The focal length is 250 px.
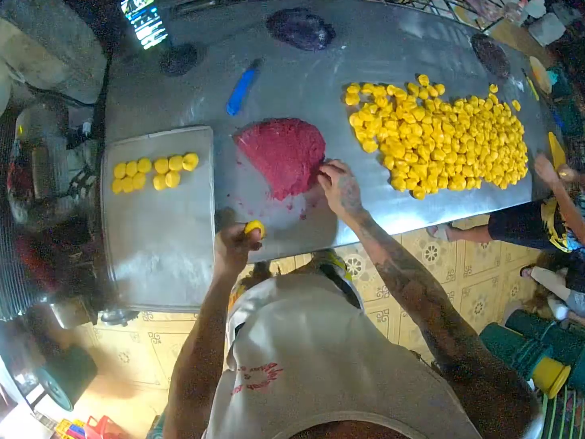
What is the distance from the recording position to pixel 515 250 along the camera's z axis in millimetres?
1386

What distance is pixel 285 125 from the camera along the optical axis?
1.884ft

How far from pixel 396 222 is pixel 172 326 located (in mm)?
1445

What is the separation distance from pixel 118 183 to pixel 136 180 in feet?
0.191

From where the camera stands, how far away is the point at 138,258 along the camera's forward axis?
0.546 meters

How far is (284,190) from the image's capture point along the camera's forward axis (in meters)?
0.588

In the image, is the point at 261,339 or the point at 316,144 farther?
the point at 316,144

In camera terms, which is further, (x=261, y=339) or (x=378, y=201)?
(x=378, y=201)

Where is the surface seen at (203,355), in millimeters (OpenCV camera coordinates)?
(-151, 225, 348)

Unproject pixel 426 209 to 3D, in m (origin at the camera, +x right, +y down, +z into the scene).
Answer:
(0.372, -0.031, 0.613)

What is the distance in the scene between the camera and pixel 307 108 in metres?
0.584

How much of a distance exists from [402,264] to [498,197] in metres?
0.584

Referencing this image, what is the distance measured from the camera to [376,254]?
45.9cm

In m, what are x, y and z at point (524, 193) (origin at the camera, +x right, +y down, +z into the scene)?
(0.900, -0.113, 0.633)

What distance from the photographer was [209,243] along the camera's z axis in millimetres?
570

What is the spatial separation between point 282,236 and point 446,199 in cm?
47.9

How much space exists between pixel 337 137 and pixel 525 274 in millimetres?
2165

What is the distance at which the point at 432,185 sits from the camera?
59.3 centimetres

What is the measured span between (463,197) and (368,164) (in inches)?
13.09

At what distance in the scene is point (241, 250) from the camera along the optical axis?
1.591 ft
